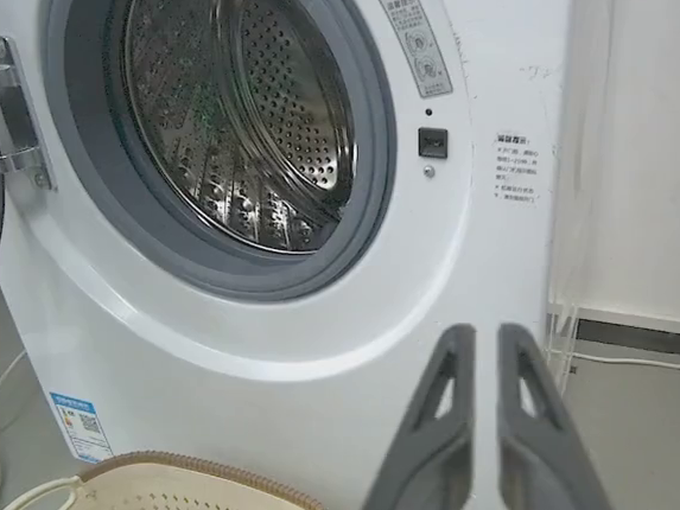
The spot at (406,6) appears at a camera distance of 16.1 in.
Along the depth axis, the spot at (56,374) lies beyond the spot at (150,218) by 5.1 in.
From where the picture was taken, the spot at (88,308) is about 26.6 in away.
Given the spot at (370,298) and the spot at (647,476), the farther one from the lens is the spot at (647,476).
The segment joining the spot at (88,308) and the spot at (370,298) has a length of 12.8 in.
